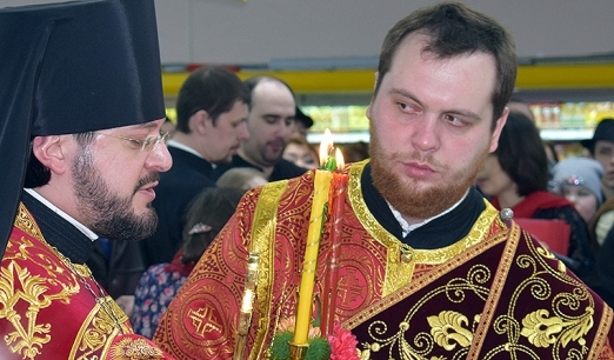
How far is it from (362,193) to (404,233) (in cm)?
13

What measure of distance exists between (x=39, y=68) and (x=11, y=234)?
0.30 metres

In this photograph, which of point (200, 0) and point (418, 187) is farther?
point (200, 0)

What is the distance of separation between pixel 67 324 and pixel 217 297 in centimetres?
57

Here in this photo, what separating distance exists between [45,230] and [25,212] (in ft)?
0.25

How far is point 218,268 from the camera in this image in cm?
220

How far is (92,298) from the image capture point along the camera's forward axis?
1761 millimetres

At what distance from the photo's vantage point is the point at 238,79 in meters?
4.88

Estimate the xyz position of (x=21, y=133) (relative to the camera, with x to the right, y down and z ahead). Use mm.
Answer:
(-462, -75, 1714)

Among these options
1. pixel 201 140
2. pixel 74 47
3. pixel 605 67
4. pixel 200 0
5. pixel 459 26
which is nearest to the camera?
pixel 74 47

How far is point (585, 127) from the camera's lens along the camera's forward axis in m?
9.49

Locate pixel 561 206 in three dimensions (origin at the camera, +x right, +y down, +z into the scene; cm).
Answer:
(103, 11, 430)

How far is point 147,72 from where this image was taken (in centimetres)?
204

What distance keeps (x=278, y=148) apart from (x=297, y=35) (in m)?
7.27

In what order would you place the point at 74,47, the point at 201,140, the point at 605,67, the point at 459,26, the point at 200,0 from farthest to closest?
the point at 200,0 → the point at 605,67 → the point at 201,140 → the point at 459,26 → the point at 74,47

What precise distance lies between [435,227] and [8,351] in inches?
40.0

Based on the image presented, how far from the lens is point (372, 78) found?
9126 millimetres

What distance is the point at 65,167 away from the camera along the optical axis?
1.89 meters

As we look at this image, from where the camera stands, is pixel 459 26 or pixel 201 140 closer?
pixel 459 26

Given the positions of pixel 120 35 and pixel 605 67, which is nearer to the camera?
pixel 120 35

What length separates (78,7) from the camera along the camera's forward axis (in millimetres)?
1887

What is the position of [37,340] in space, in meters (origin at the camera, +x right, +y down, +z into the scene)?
(-0.40, 0.24, 1.58)

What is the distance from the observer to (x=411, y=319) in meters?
2.17
